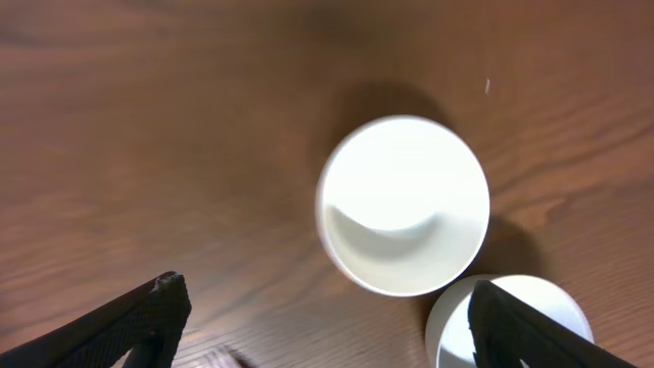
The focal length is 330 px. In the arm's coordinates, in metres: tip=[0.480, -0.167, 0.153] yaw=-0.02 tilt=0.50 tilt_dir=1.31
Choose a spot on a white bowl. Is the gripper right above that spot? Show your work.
White bowl: at (403, 203)
Where the gripper would land: (298, 239)
Error right in the image ≈ 0.081 m
Error up in the image ≈ 0.028 m
Image right, in the arm's axes = (cos(yaw), sin(yaw)) = (cos(-0.02), sin(-0.02)) = (1.000, -0.020)
Image up, in the arm's axes = (-sin(yaw), cos(yaw)) = (0.020, 1.000)
Move = error right × image right + error up × image up = 0.081 × (1.000, -0.020) + 0.028 × (0.020, 1.000) = (0.082, 0.026) m
New position = tip + move = (0.480, -0.167) + (0.082, 0.026) = (0.562, -0.141) m
Distance to move = √(0.082² + 0.026²) = 0.086 m
Lined up (within 0.02 m)? 0.086 ≥ 0.02, so no
